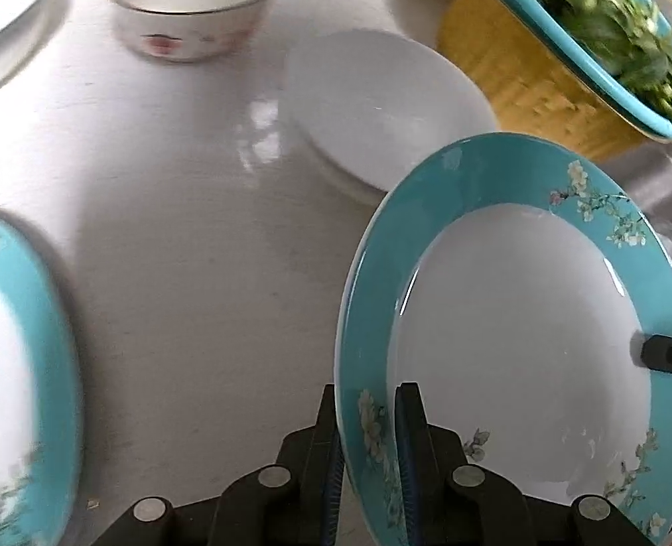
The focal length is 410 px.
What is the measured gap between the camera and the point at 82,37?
0.212 m

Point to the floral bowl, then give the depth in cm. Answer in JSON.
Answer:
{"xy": [194, 2], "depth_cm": 24.1}

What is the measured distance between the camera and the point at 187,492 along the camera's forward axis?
0.151 meters

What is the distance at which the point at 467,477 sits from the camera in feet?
0.234

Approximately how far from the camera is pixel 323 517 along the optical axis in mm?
65

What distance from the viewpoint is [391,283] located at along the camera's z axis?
0.419 feet

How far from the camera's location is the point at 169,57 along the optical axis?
0.718ft

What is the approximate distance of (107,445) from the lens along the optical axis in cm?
14.8

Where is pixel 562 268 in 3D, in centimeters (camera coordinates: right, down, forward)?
(10.3, -0.3, 16.5)

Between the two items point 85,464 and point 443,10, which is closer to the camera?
point 85,464

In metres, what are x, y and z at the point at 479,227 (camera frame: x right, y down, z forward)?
(0.057, -0.018, 0.155)

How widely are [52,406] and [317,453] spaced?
0.445 feet

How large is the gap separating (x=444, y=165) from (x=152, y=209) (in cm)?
14.2

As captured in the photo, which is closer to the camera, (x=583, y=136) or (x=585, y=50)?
(x=585, y=50)

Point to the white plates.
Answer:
[384, 106]

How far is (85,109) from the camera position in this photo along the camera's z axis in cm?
19.7

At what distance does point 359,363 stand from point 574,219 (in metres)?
0.129

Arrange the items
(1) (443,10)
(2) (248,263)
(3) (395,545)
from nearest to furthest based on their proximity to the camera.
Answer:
1. (3) (395,545)
2. (2) (248,263)
3. (1) (443,10)

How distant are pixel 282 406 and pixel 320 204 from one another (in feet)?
0.348
